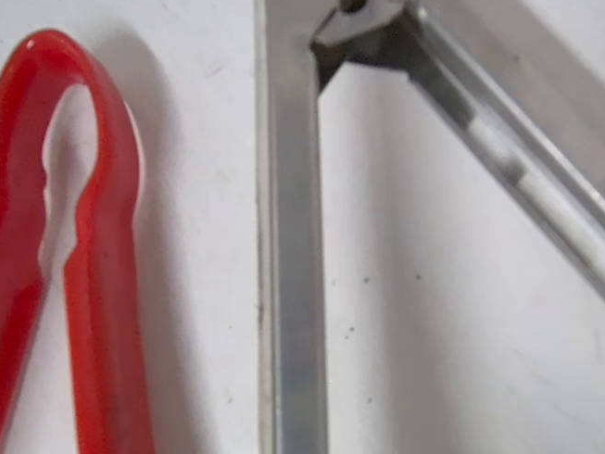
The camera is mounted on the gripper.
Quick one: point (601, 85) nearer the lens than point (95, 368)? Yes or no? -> No.
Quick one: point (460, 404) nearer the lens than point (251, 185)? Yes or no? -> Yes.
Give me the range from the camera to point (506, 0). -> Roughly 14.0 centimeters.
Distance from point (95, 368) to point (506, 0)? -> Roughly 10.9 centimeters.
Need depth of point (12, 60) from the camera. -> Roughly 13.8 centimeters.
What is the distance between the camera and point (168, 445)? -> Roughly 12.6 centimeters.
